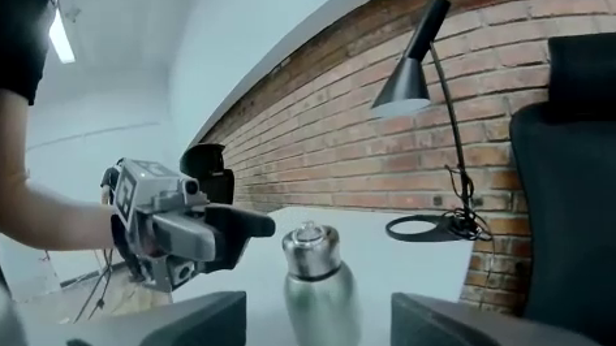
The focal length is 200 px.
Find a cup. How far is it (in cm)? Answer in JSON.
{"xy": [319, 297], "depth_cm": 15.3}
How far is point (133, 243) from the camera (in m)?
0.17
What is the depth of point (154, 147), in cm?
268.2
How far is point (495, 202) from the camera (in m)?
0.40
